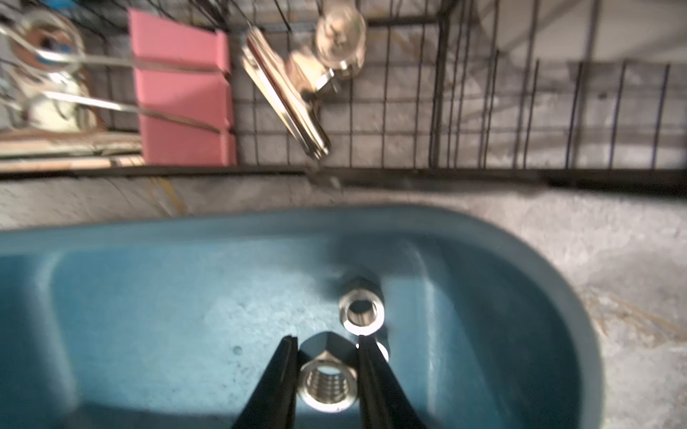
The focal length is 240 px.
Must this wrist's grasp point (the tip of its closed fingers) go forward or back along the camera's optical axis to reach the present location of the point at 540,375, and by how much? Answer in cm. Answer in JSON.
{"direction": "back", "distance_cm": 2.6}

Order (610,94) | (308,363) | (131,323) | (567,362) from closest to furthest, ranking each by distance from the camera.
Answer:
1. (567,362)
2. (308,363)
3. (610,94)
4. (131,323)

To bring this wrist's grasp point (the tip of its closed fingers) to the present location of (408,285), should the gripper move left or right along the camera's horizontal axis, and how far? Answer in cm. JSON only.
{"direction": "right", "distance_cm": 3.8}

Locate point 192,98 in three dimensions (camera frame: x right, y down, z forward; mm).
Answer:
(-56, -43, 98)

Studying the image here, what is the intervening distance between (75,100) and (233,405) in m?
0.159

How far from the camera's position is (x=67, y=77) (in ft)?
0.305

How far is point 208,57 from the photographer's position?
98 mm

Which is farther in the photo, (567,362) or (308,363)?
(308,363)

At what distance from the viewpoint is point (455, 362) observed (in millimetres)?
117

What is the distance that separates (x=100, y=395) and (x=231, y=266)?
4.63 inches

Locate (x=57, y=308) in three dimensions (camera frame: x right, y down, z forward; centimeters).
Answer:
(-15.4, 5.1, 13.5)

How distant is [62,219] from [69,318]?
53 millimetres

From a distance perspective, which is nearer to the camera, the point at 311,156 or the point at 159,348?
the point at 311,156

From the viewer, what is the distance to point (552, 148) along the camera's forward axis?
0.109 metres

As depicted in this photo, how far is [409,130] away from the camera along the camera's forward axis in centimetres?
11.1

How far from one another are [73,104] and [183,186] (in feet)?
0.159

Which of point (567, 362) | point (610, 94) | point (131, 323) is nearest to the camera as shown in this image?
point (567, 362)

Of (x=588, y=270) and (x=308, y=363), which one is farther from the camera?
(x=588, y=270)

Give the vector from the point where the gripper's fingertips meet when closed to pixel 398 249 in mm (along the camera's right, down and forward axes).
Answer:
(32, -34, 21)

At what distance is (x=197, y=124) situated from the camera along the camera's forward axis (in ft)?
0.328

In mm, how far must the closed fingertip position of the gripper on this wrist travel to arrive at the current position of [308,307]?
33

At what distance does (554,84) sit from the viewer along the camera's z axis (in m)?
0.103

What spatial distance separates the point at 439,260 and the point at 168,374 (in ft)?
0.529

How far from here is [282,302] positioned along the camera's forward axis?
12.6 cm

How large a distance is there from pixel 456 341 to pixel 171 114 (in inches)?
6.14

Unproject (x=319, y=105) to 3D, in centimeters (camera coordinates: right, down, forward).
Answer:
(-0.5, -4.5, 10.9)

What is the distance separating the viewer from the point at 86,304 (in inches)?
5.27
